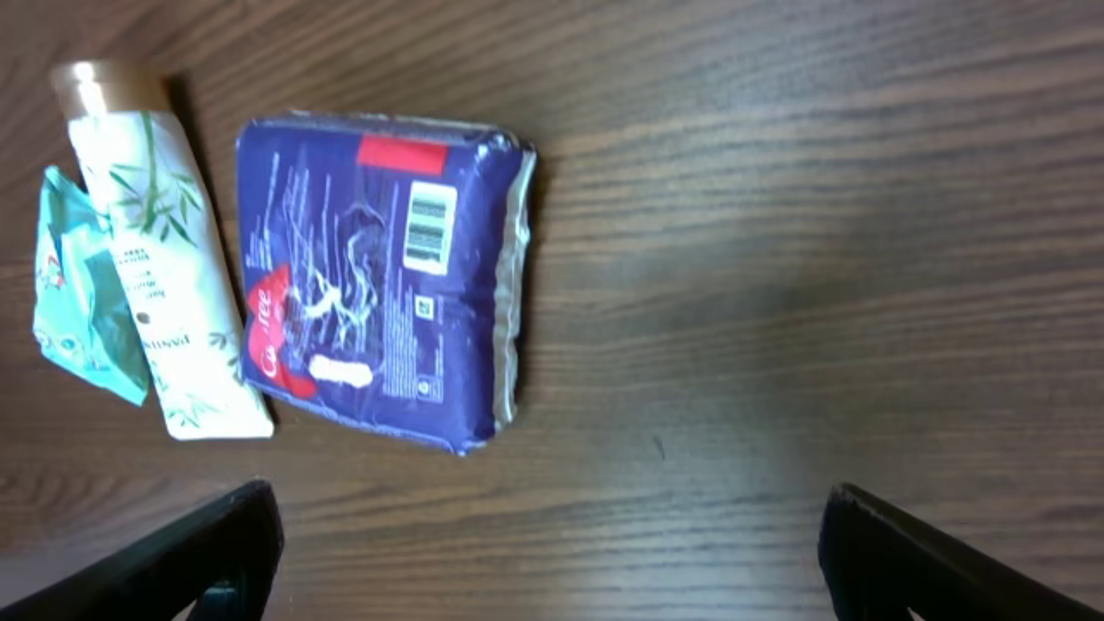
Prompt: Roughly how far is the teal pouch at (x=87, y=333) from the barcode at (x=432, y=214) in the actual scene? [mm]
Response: 261

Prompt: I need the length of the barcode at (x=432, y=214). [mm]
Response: 33

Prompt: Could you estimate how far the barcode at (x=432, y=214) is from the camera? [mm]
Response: 212

